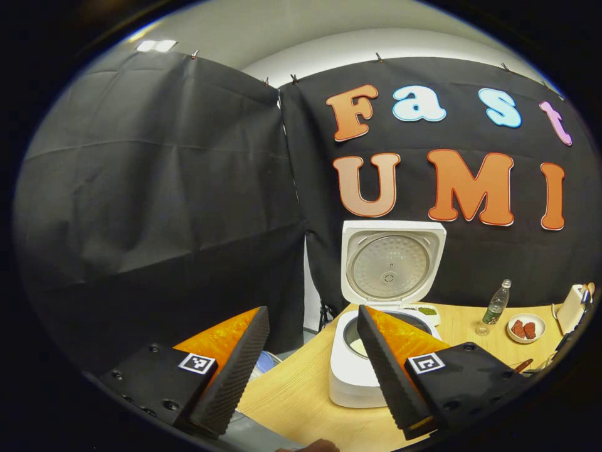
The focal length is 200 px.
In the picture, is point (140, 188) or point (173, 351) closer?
point (173, 351)

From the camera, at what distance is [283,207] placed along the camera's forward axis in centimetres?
104.0

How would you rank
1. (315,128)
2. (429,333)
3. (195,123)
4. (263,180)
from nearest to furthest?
(429,333), (195,123), (263,180), (315,128)

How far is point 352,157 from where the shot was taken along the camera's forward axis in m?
0.902

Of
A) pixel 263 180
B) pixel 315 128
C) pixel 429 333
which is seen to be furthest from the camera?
pixel 315 128

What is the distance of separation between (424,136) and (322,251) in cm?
89.1

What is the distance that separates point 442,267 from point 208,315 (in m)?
0.961

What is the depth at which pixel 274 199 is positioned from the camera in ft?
3.221

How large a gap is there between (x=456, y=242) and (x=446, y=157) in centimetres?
37.8

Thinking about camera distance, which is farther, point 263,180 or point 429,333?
point 263,180

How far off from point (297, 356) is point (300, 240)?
0.756m

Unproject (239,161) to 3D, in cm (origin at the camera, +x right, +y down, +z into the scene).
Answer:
(-26.9, -32.1, 80.7)

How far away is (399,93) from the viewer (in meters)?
0.643

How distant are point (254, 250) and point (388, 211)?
0.616 meters

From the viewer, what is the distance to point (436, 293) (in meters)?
0.688

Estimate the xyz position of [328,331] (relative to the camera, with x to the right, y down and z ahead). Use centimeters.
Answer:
(9.0, 41.3, 59.9)

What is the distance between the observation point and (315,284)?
3.992 feet

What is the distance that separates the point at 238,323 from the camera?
11.3 cm

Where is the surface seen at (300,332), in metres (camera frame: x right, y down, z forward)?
(-0.011, 0.892, 1.295)

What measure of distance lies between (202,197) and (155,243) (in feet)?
0.814

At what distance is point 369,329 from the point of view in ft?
0.358

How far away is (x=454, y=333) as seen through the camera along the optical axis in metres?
0.424
